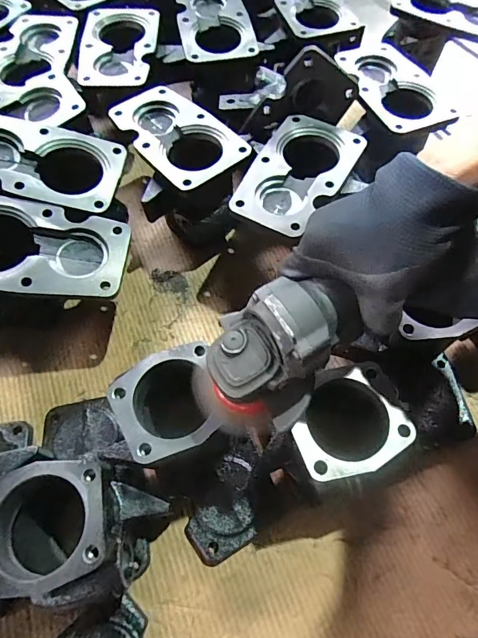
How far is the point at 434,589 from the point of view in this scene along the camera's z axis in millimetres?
396

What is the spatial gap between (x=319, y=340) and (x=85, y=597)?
271 millimetres

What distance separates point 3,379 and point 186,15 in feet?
1.935

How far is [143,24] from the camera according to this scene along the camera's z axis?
2.100 feet

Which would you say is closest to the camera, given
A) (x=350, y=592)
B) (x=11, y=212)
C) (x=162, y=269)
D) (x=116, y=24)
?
(x=350, y=592)

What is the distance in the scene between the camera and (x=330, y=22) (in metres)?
0.663

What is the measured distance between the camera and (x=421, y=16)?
0.641 m

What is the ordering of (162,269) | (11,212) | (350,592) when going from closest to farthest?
1. (350,592)
2. (11,212)
3. (162,269)

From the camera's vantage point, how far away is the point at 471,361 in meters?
0.508

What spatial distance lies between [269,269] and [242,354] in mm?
297

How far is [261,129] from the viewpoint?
560 millimetres

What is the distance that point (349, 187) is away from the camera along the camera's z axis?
498 millimetres

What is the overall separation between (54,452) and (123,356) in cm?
13.1

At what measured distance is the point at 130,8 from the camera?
644mm

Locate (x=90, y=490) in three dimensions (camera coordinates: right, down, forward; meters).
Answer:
(-0.120, 0.138, 0.333)

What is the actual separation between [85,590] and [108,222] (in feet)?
1.157

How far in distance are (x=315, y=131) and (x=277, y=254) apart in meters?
0.166

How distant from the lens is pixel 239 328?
299 mm

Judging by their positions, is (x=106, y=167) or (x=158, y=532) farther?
(x=106, y=167)

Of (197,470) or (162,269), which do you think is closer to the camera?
(197,470)

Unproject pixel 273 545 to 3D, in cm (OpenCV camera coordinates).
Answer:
(3.6, 23.4, 41.9)

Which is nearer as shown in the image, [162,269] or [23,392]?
[23,392]

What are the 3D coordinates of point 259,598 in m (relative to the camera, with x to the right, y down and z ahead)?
(0.021, 0.275, 0.400)
